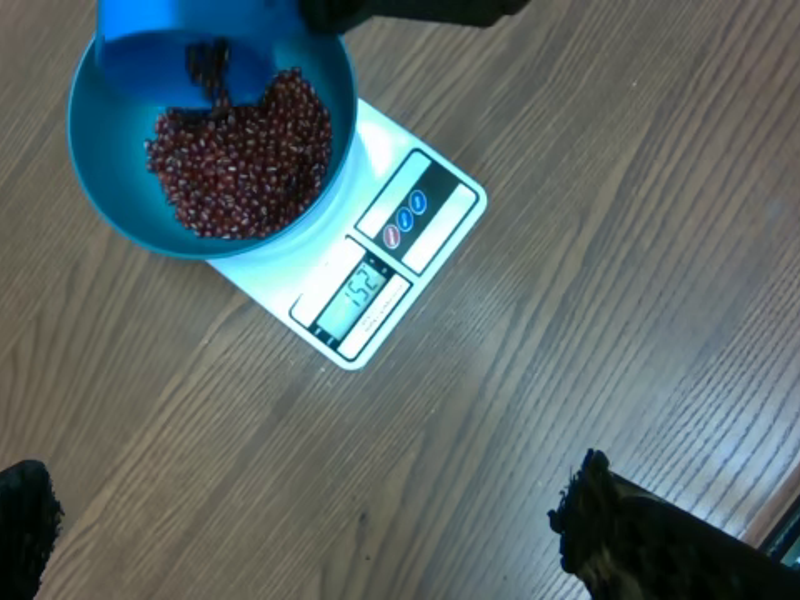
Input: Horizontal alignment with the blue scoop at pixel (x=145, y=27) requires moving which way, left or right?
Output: left
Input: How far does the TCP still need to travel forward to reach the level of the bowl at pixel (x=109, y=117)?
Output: 280 mm
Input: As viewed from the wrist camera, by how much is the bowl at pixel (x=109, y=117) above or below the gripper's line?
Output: up: 27 mm
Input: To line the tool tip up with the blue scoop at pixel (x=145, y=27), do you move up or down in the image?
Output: up
